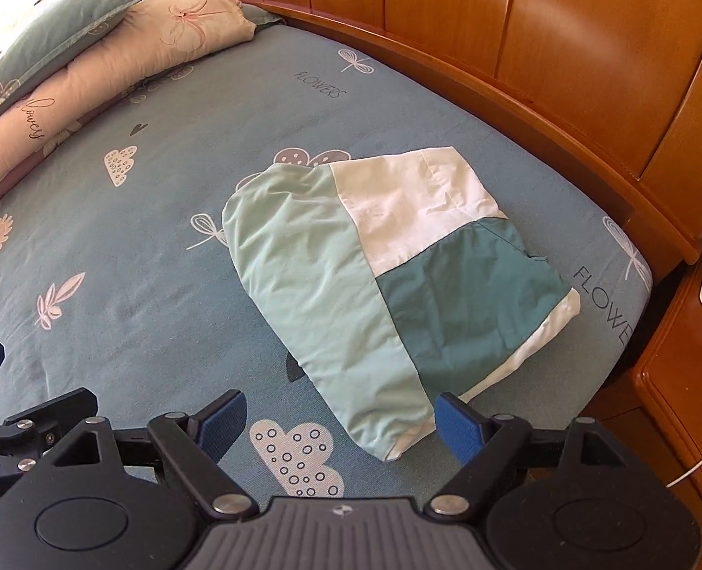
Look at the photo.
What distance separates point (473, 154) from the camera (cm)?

about 49.6 cm

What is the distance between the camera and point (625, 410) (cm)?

about 35.8 cm

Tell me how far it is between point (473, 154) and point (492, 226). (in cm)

about 20.1 cm

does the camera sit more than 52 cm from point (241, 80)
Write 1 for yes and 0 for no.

1

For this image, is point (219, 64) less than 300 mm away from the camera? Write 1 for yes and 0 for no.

0

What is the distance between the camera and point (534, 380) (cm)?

about 32.4 cm

